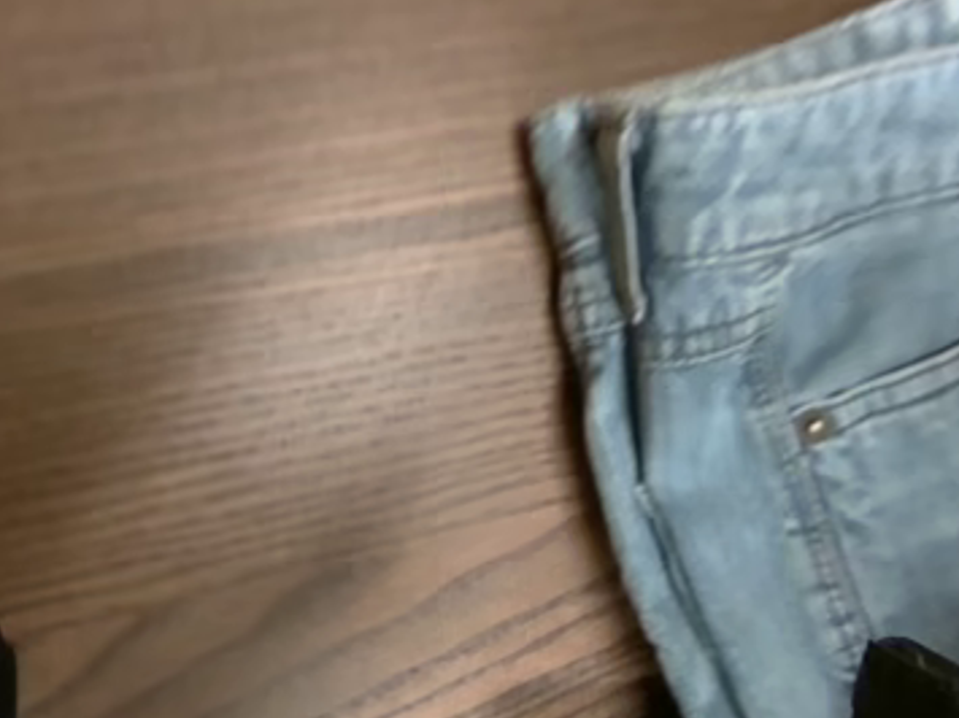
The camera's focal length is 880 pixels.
How would you describe where the waistband at (927, 101) is, relative to the fingers, on all three gripper axes? Report lengths in m. Answer in JSON. Count left and down and forward as positive.
Answer: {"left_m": -0.128, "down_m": -0.032, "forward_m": 0.166}
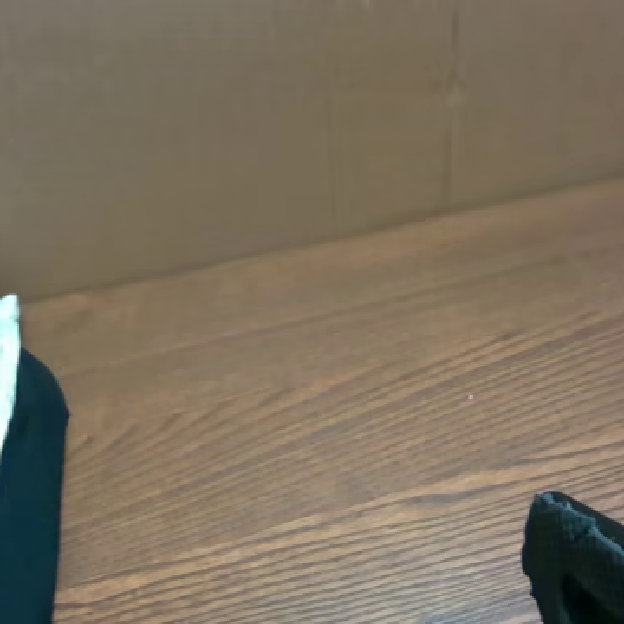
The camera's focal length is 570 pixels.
How would you describe where the black garment at (13, 588) is, relative to the fingers, on all three gripper axes? Report lengths in m. Answer in JSON. Use signs: + is left and down and forward.
Answer: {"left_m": 0.127, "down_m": 0.181, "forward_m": 0.124}
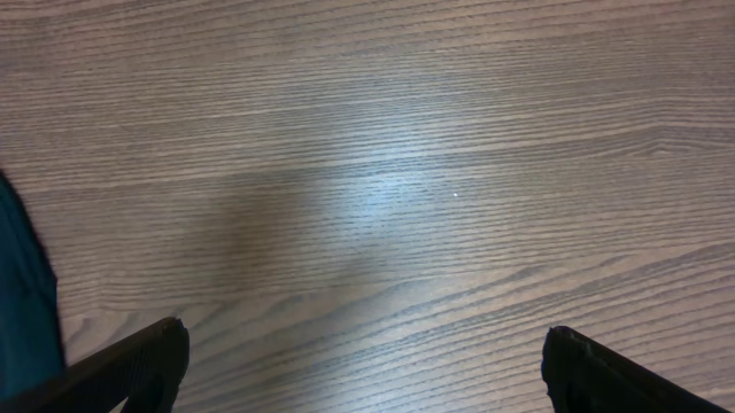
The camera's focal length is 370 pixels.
How would you describe where the black garment at (31, 353) is, relative to the fingers, on all three gripper axes? Report lengths in m. Answer in JSON. Positive means left and down and forward.
Answer: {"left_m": 0.227, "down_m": 0.126, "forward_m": 0.109}
